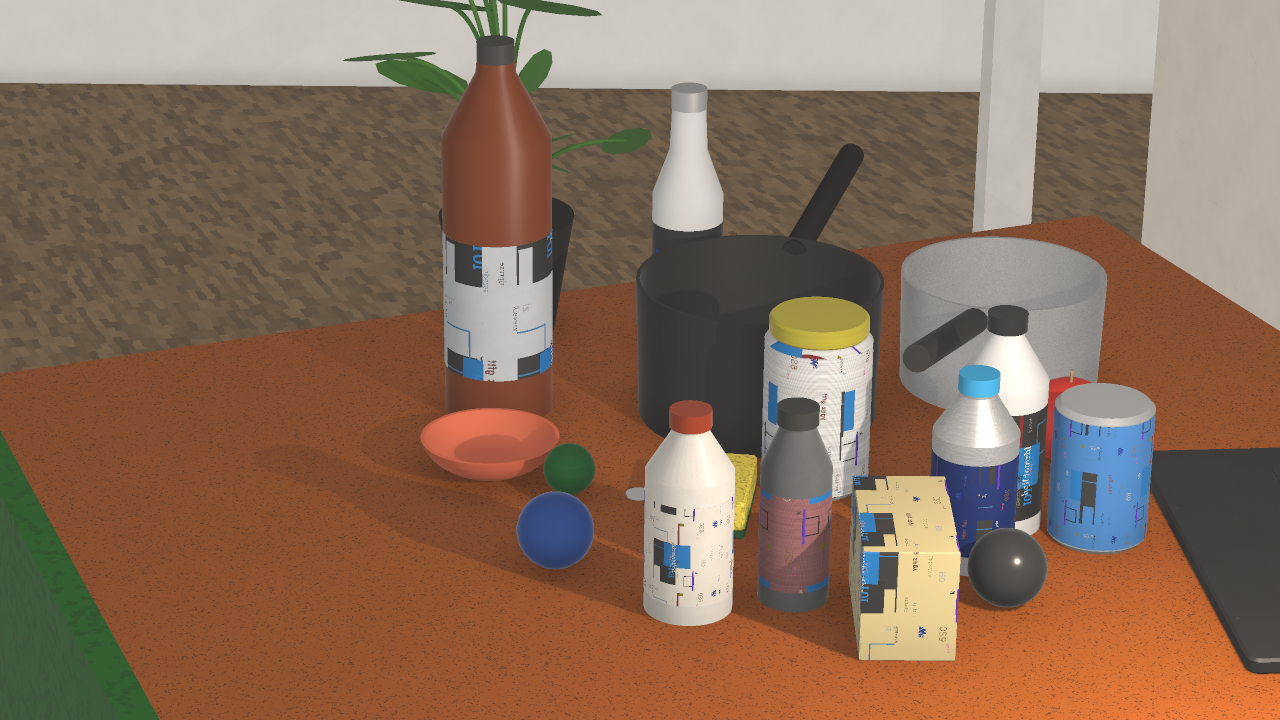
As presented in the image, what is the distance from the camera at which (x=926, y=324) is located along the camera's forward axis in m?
2.526

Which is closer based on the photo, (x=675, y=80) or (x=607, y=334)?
(x=607, y=334)

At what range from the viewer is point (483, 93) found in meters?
2.414

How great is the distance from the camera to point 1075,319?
2.506 metres

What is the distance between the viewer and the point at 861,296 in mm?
2543

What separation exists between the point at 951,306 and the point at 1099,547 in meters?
0.293

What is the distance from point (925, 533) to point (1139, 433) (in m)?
0.220

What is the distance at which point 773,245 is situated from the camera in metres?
2.582

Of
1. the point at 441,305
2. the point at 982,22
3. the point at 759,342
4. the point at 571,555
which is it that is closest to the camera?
the point at 571,555

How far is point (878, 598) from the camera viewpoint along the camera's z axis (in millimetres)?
2120

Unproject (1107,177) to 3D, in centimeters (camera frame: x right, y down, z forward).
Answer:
(75.2, -29.4, 497.9)

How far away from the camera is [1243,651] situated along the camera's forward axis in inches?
84.05

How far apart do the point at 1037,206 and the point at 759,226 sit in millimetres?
451

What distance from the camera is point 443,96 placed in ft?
17.512

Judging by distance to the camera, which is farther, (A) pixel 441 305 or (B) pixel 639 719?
(A) pixel 441 305

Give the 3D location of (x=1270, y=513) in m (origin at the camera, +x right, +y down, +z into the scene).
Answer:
(0.476, 0.116, 2.334)

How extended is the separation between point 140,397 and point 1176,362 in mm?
873

